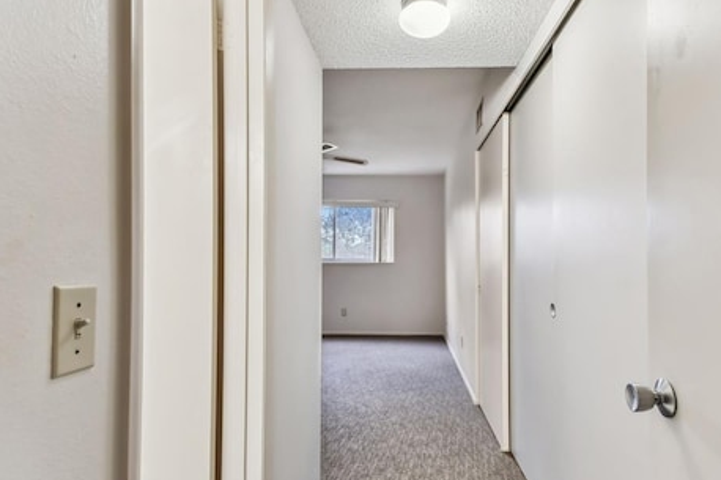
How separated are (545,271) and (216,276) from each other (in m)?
1.31

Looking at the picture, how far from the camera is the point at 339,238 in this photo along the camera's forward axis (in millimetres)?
6537

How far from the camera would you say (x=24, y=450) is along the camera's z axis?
0.53 meters

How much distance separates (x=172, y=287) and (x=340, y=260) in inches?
203

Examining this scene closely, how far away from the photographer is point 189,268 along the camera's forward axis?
1.27m

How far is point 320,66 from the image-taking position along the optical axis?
214 cm

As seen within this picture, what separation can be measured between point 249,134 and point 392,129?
118 inches

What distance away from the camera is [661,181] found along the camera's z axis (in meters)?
0.75

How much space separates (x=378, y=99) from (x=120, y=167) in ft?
9.57

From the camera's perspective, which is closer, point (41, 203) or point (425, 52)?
point (41, 203)

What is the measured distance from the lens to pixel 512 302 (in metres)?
2.38

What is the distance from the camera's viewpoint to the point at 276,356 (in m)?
1.43

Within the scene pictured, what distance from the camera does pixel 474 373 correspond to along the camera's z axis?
3.47m

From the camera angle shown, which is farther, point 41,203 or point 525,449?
point 525,449

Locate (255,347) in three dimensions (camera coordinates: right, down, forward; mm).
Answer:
(-300, 317, 1292)

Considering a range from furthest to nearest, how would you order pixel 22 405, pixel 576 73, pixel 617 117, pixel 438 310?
pixel 438 310
pixel 576 73
pixel 617 117
pixel 22 405

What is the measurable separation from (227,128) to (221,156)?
0.28ft

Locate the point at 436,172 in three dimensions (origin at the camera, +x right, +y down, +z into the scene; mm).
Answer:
(1098, -939, 6080)

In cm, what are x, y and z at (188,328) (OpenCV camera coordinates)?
(-48, 25, 126)

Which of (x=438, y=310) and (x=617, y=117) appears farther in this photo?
(x=438, y=310)

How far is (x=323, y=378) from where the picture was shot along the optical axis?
407 cm

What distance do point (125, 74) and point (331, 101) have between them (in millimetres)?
2907

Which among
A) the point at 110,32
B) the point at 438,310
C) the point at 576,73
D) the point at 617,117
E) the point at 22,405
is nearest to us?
the point at 22,405
